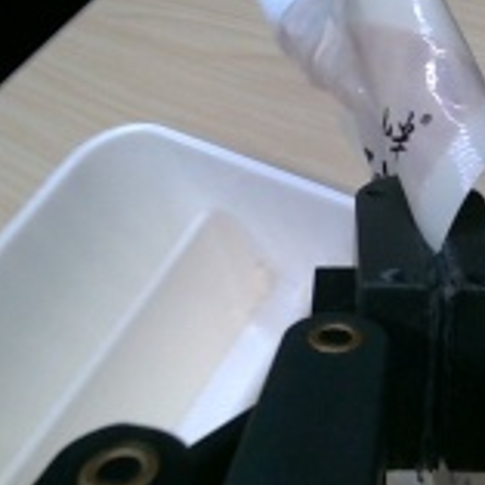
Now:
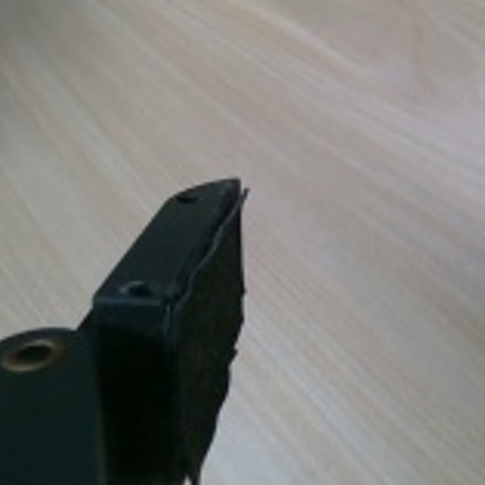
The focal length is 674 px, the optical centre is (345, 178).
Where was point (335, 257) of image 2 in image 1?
out of view
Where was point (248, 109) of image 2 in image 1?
out of view
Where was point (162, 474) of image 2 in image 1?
on the gripper
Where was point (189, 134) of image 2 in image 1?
out of view
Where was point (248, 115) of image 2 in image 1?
out of view
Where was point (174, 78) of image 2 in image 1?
out of view
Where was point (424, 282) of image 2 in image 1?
out of view
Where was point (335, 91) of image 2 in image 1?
out of view
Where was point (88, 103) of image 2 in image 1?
out of view
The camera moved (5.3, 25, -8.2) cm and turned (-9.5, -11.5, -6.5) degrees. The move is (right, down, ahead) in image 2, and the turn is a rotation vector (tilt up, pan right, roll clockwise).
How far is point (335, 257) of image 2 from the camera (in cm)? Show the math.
Match in image 1: out of view, so can't triangulate
Depth ≈ 20.6 cm
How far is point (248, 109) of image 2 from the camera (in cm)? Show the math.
Match in image 1: out of view, so can't triangulate
Depth ≈ 24.8 cm
